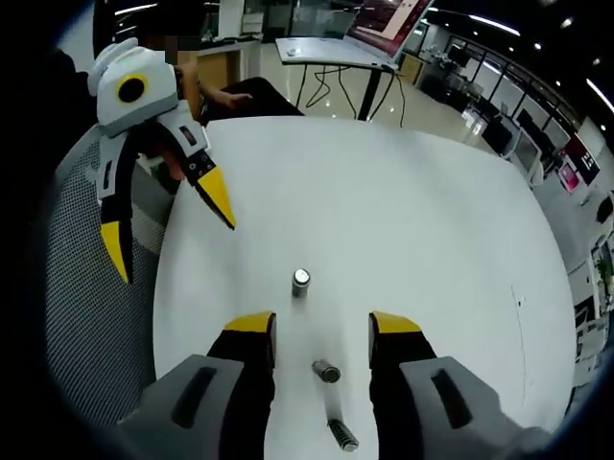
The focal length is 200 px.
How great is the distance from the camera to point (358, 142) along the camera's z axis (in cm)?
38.2

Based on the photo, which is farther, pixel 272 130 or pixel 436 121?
pixel 436 121

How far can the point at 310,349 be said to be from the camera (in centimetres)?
18.1

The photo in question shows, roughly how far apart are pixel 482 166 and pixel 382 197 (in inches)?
18.69

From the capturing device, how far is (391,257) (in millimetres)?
250

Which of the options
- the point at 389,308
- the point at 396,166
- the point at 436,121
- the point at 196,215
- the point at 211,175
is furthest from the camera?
the point at 436,121

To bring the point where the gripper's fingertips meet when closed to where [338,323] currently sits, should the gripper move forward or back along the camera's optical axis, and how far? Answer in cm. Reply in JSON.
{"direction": "forward", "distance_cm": 7.3}

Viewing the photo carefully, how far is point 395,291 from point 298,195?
0.603 ft

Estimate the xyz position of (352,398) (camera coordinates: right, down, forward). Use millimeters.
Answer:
(40, 176, 153)

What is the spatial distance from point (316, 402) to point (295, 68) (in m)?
3.589

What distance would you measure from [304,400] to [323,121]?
1.603 feet

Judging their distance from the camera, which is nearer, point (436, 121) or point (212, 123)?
point (212, 123)

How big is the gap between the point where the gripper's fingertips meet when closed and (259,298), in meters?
0.100

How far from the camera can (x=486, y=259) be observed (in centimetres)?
27.1

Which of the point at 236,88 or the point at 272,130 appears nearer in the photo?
the point at 272,130

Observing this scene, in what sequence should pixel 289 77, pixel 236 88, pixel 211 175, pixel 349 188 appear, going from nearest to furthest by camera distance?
pixel 211 175, pixel 349 188, pixel 236 88, pixel 289 77

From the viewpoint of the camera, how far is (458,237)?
0.939 ft

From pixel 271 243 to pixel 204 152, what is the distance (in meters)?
0.133

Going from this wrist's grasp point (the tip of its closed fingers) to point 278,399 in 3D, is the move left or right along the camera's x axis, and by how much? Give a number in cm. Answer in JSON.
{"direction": "left", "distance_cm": 3.9}

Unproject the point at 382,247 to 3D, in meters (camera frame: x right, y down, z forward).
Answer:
(0.089, 0.025, 0.256)

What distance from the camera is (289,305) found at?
20.4cm

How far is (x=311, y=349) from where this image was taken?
0.181 meters

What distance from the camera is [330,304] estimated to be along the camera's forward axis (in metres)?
0.209

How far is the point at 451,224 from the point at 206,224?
38.6cm

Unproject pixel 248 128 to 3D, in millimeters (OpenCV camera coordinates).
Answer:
(-134, -205, 367)

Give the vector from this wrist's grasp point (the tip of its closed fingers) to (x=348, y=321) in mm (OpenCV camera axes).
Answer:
(33, 38, 75)

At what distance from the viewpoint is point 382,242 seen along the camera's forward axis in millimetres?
260
